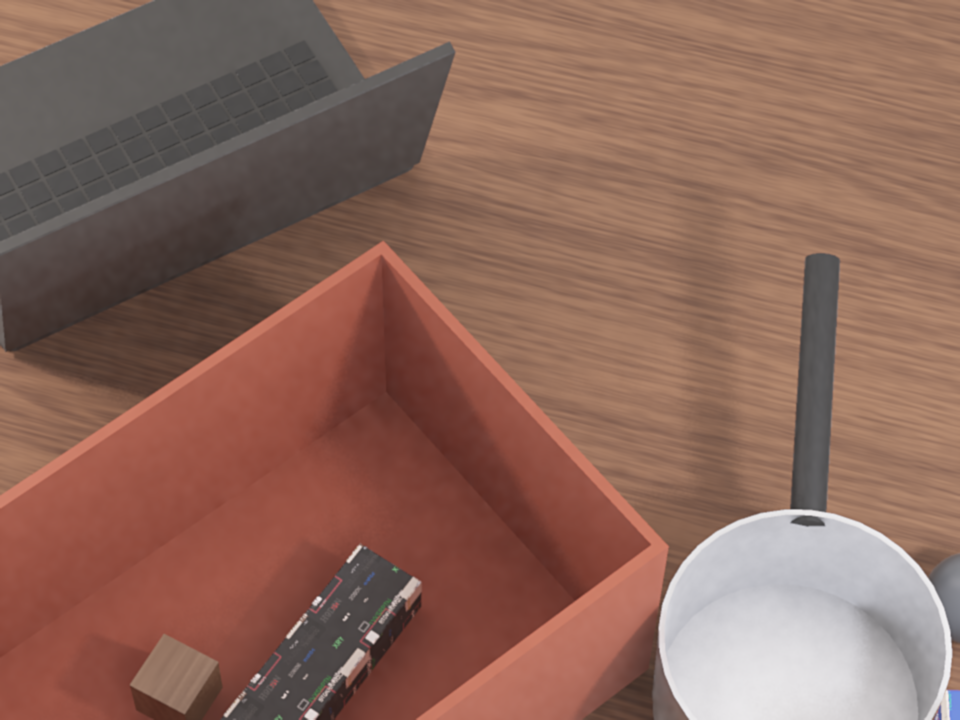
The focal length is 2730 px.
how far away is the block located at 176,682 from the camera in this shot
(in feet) 5.3 ft
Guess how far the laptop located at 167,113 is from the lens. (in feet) 6.1 ft
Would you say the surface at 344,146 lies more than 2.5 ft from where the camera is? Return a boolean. true
